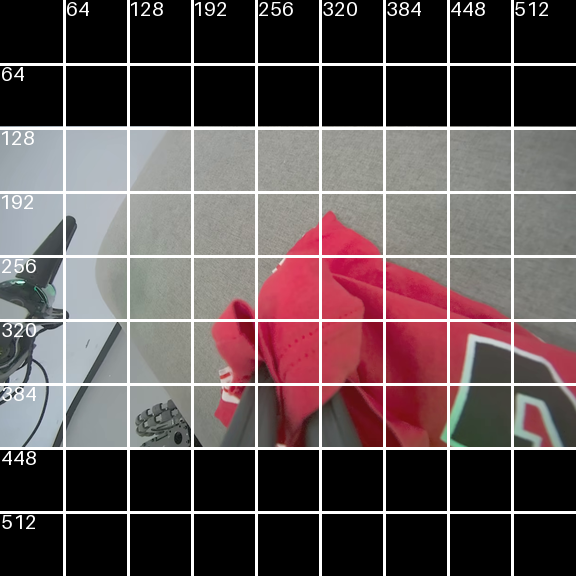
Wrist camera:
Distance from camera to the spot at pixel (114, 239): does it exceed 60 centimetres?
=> No.
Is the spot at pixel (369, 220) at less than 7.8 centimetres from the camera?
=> No.
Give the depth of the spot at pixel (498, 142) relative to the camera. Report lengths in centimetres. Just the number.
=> 15.6
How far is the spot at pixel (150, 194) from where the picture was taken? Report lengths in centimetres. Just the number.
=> 35.0
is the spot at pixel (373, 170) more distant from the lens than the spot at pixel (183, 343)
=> No.
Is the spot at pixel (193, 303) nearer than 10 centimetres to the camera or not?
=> No.
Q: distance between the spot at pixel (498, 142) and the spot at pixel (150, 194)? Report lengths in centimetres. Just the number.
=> 41.3
